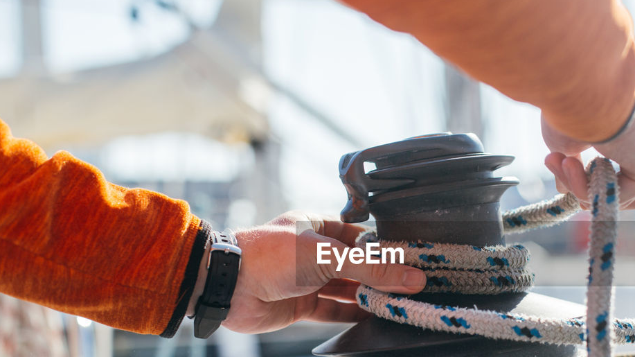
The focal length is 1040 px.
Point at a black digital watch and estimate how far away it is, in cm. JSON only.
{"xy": [218, 283], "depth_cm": 80.9}
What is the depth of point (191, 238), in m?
0.792
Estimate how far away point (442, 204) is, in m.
0.781
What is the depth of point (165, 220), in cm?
78.4
